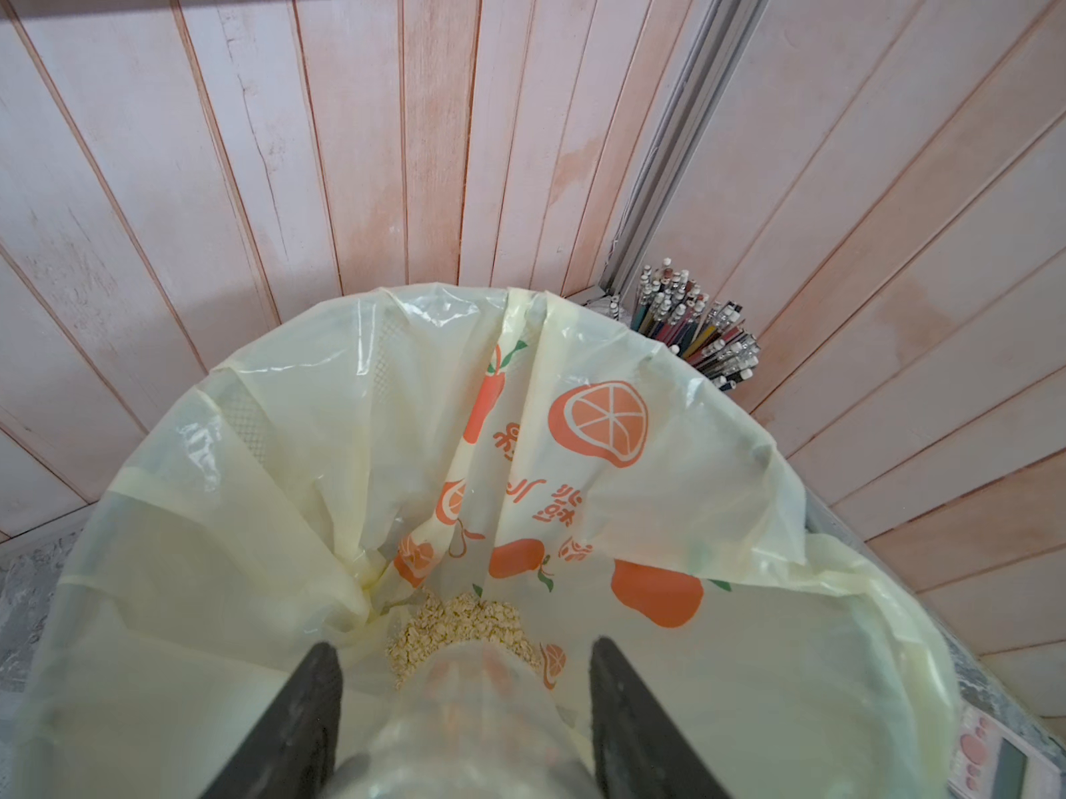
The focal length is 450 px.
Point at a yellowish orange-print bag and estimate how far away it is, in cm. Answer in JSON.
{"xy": [451, 439], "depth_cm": 25.9}
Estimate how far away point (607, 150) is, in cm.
50.6
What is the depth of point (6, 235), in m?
0.272
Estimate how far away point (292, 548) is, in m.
0.210
